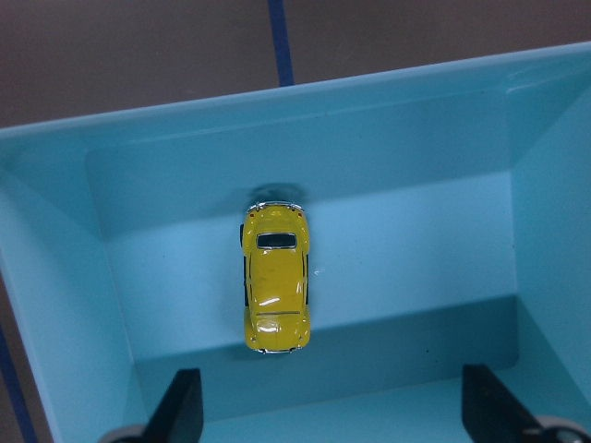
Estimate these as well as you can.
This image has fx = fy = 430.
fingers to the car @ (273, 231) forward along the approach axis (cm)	12
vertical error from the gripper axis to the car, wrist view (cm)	4 up
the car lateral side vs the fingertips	left
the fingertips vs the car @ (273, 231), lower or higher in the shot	lower
